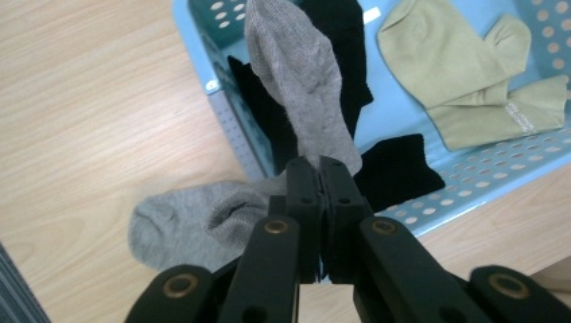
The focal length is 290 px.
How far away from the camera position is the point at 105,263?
0.875 feet

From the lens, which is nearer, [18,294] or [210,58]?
[210,58]

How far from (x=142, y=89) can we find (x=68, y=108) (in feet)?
0.213

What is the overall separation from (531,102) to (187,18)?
290 mm

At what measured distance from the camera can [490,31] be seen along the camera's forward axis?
0.871 feet

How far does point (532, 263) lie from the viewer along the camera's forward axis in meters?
0.303

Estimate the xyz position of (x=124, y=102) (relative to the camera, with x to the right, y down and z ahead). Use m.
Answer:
(-0.140, -0.051, 0.253)

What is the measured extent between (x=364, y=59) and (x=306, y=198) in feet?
0.677

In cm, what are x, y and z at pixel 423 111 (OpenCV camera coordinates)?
(12.9, -4.8, 27.3)

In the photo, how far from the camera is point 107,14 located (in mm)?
244

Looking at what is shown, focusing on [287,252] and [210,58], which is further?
[210,58]

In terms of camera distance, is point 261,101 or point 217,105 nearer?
point 217,105

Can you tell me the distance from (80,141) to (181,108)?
0.093 metres

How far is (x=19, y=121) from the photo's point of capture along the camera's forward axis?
24.8cm

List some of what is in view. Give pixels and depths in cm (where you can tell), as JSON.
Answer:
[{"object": "grey sock", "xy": [300, 81]}, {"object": "beige sock", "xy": [470, 81], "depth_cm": 25.9}]

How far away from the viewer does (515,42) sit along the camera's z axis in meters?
0.260

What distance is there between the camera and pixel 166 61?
25.2 centimetres

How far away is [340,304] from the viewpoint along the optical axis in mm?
291
